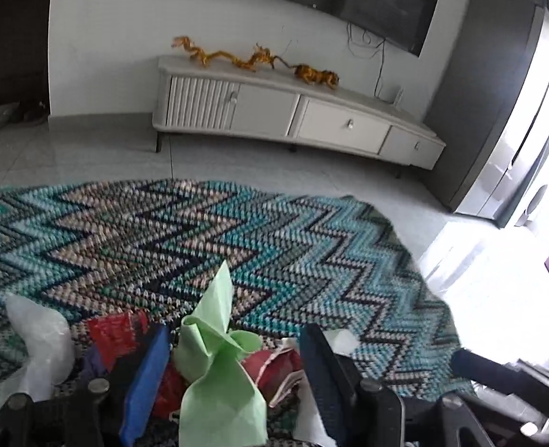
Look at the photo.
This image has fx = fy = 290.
Q1. For point 312,160 and point 216,324, which is farther from the camera? Tell me briefly.
A1. Probably point 312,160.

Q2. is point 43,413 behind point 263,186 depth-wise
True or false?
A2. false

Q3. Which one is less deep in the scene, point 368,175 or point 42,170? Answer in a sentence.
A3. That's point 42,170.

